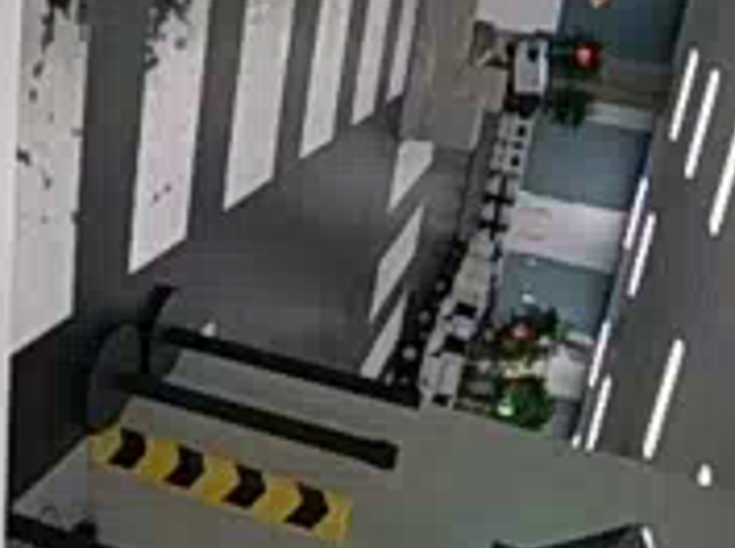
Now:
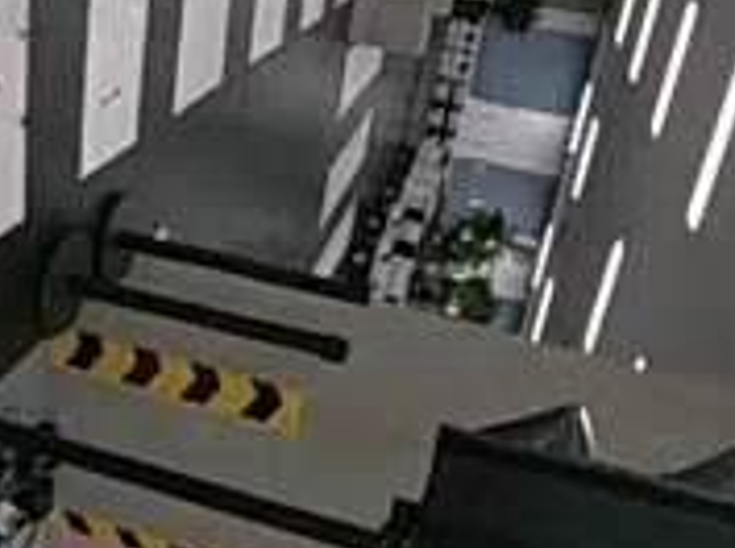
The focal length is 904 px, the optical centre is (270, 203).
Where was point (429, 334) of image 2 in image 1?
[481, 440]
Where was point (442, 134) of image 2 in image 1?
[493, 229]
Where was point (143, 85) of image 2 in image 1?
[194, 180]
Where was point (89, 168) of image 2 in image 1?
[138, 263]
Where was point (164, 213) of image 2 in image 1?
[212, 309]
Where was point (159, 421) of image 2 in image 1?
[201, 527]
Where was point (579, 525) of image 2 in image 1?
out of view
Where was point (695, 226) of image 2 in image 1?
out of view
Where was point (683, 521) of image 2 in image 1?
out of view
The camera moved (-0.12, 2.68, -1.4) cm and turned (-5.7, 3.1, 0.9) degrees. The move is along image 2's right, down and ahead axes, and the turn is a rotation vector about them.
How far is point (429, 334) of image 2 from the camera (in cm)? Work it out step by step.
Match in image 1: (481, 440)
Lens distortion: small
With the camera's turn undone = (481, 440) rotated by (5.7, -3.1, -0.9) degrees = (429, 341)
Parallax in y = 341 − 334 = 7 px, too small to triangulate
Depth by eye ≈ 312.5 cm
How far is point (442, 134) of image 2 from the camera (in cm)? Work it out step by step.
Match in image 1: (493, 229)
Lens distortion: small
With the camera's turn undone = (493, 229) rotated by (5.7, -3.1, -0.9) degrees = (442, 136)
Parallax in y = 136 − 134 = 2 px, too small to triangulate
Depth by eye ≈ 1483.0 cm
